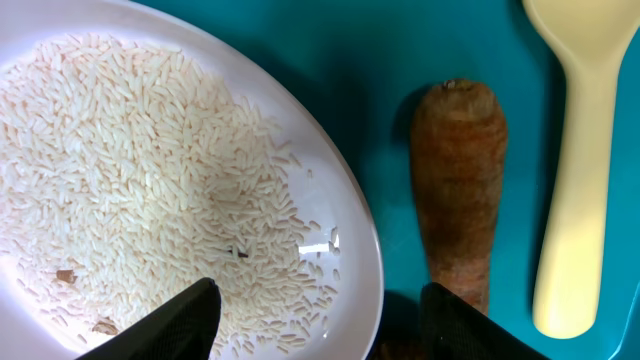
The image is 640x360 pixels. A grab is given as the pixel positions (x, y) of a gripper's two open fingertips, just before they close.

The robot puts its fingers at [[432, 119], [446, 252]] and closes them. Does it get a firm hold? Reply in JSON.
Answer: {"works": false, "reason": "too_narrow"}

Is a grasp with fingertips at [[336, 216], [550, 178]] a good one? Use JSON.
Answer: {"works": true}

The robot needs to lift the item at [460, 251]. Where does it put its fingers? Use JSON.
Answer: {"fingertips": [[373, 210], [511, 188]]}

